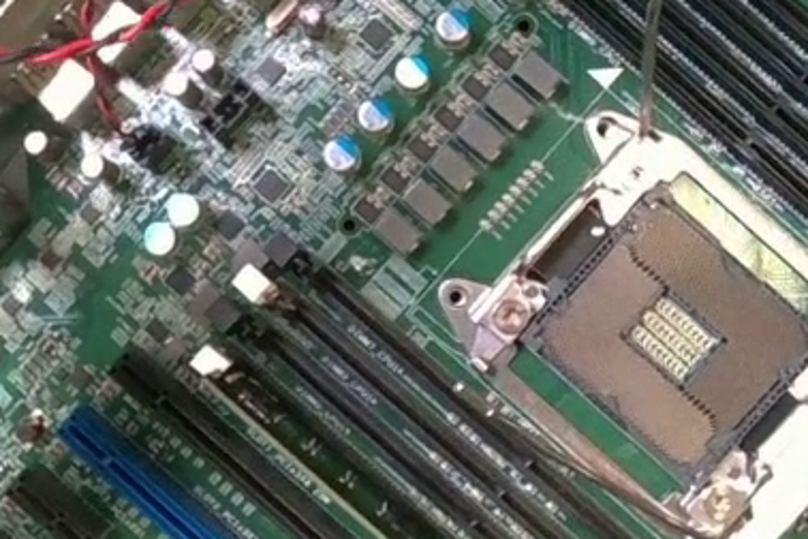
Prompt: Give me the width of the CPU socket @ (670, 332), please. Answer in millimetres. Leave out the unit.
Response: 60

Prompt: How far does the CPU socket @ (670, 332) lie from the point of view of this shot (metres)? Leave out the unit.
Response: 0.212

